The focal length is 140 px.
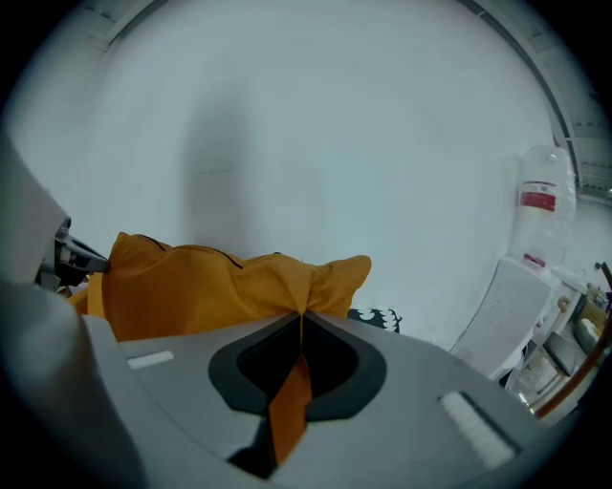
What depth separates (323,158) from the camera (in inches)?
10.66

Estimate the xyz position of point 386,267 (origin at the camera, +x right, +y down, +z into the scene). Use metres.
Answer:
(0.209, 0.064, 0.337)

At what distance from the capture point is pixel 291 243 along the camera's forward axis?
0.332 m

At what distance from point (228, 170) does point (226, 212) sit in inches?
3.92

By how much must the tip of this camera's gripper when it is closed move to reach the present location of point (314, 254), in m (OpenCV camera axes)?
(0.029, -0.026, 0.230)

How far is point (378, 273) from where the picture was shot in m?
0.343

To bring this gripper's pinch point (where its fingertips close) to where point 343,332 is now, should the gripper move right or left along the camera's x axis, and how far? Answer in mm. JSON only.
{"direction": "right", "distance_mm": 29}

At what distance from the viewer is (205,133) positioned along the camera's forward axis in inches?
10.10

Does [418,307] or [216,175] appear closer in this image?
[216,175]

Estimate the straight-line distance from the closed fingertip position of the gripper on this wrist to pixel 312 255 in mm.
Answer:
233

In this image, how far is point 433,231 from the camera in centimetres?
30.0

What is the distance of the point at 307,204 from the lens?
30.4 centimetres

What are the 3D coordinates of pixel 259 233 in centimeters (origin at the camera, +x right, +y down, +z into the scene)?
(-10.7, -2.3, 33.1)

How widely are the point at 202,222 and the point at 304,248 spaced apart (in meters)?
0.279

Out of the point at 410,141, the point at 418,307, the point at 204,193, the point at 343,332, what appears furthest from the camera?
the point at 418,307

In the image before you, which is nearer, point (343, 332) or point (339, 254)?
point (343, 332)

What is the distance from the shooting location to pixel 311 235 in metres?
0.324

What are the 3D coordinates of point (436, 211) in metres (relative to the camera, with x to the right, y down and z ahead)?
(0.332, -0.080, 0.285)

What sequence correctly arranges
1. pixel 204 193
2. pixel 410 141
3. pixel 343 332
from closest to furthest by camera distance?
pixel 343 332, pixel 410 141, pixel 204 193

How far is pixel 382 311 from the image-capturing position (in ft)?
1.208

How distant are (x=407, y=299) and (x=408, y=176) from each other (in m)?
0.344

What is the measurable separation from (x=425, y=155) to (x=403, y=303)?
16.01 inches

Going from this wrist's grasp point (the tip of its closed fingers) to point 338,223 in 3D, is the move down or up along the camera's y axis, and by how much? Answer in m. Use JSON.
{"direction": "up", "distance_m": 0.097}

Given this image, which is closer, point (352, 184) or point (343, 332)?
point (343, 332)

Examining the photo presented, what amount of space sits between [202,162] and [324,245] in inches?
14.28

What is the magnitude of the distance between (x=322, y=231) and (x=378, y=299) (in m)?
0.252

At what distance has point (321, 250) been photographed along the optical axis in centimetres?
33.3
